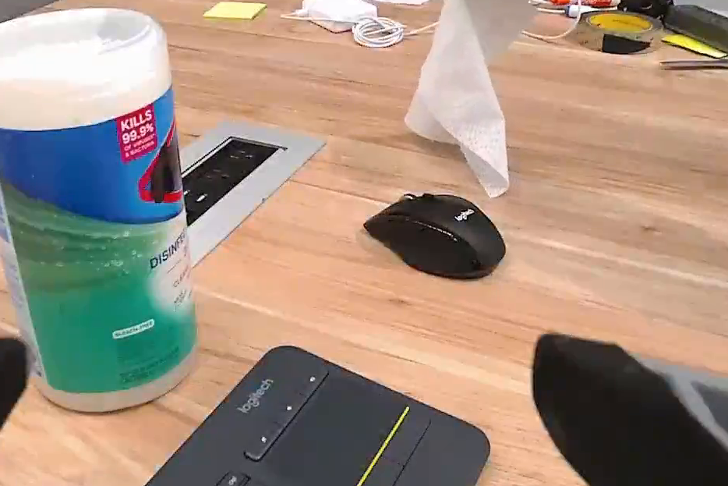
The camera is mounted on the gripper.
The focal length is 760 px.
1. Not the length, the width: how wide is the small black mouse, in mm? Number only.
83
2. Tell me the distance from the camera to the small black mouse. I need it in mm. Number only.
535
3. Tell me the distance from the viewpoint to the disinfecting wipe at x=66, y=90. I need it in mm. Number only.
346
